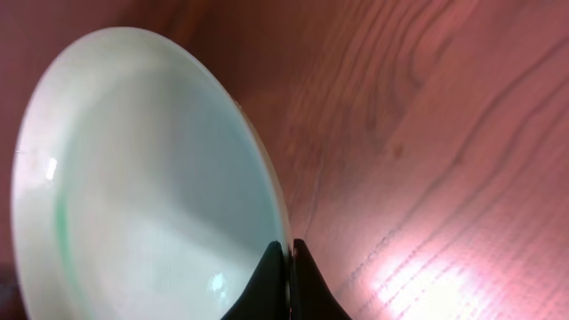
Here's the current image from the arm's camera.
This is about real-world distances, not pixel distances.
> What's the straight distance from the spot at pixel (x=467, y=60) over to the spot at pixel (x=399, y=130)?
6.5 cm
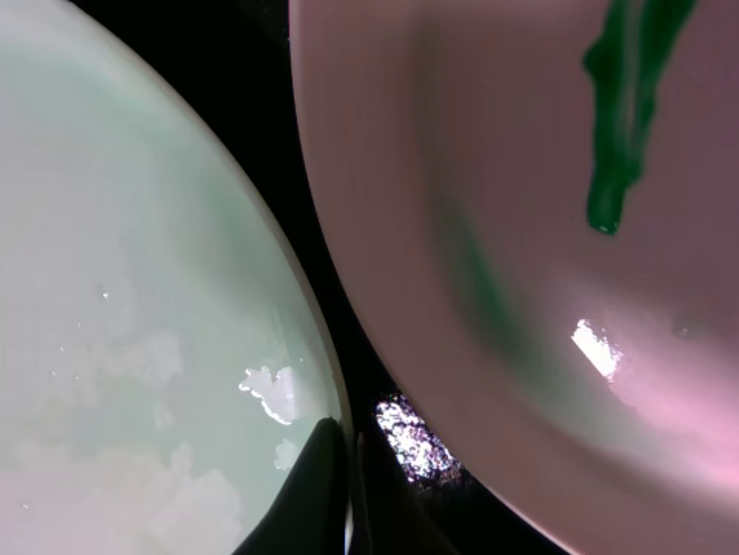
> What's the straight distance from the spot at pixel (x=347, y=26) over to the spot at pixel (x=344, y=45)?
0.3 cm
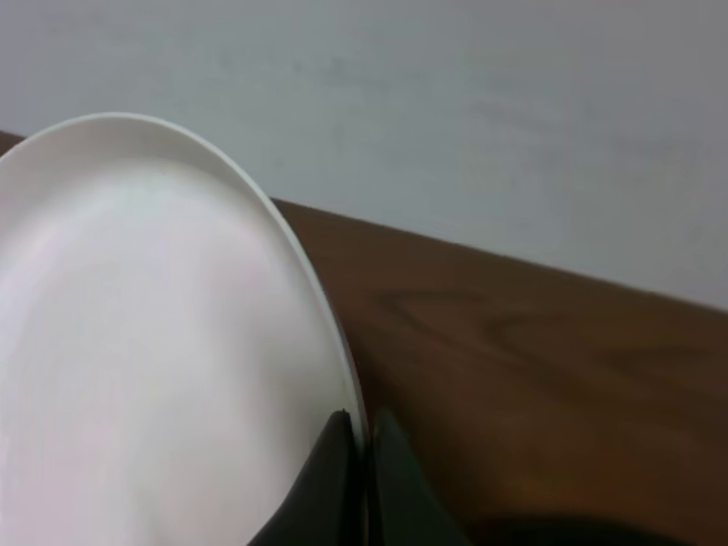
> What's the straight distance from the spot at pixel (x=561, y=454) over to the spot at pixel (x=566, y=404)?
4.5 cm
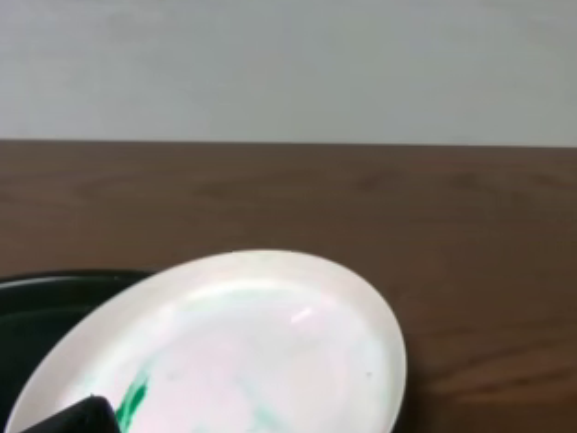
> What's the straight distance from the spot at pixel (x=439, y=146) over to the spot at pixel (x=308, y=153)?
12.9 cm
